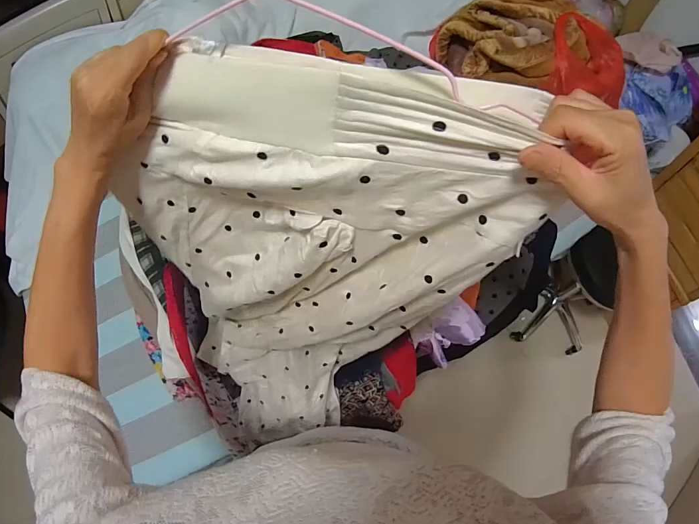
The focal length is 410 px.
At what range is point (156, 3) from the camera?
86.7 centimetres

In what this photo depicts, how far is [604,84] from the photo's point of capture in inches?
29.00

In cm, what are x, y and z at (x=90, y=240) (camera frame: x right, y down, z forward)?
(-21.2, -1.7, 28.5)

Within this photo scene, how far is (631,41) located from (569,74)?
62.8 cm

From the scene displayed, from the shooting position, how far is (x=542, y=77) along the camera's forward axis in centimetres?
72.5

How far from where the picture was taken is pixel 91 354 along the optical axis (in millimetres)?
304

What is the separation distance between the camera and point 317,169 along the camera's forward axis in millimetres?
282

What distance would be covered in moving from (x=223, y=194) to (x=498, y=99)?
246mm

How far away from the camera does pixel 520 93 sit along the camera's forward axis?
248 millimetres

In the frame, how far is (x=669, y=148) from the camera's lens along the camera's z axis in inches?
37.97

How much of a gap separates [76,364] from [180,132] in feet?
0.703

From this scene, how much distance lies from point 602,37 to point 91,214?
1.036 m

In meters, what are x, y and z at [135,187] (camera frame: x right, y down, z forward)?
(-0.204, -0.070, 0.347)

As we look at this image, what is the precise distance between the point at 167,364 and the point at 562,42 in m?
1.073

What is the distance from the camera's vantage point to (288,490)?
27.6cm

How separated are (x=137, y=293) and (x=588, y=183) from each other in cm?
85.1

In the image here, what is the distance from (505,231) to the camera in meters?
0.292

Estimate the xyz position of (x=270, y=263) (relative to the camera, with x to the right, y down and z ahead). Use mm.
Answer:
(-79, 1, 406)
